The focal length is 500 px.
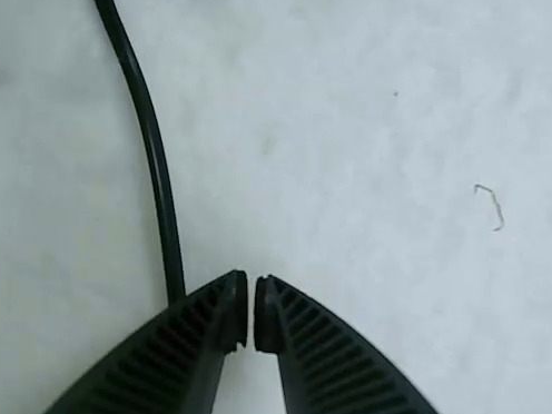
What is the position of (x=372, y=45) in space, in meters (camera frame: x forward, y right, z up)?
(0.153, 0.029, 0.048)

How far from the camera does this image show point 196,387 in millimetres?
96

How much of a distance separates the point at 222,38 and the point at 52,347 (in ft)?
0.337

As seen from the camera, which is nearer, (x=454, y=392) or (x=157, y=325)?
(x=157, y=325)

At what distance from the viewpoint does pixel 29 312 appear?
0.142 metres

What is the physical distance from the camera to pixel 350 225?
0.148 meters

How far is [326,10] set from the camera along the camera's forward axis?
0.155 meters

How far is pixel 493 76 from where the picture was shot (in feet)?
0.500

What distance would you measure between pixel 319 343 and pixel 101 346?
0.069 meters

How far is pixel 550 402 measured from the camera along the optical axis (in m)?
0.142

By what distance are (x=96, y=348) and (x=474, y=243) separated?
0.112 m

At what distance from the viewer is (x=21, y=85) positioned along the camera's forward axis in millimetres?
148

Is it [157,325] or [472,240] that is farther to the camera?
[472,240]

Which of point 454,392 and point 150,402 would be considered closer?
point 150,402

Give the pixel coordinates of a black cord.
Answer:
(153, 148)

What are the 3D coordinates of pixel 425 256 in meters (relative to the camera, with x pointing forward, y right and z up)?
(0.147, 0.043, -0.014)

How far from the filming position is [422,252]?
14.7cm

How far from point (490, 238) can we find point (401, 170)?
0.104ft
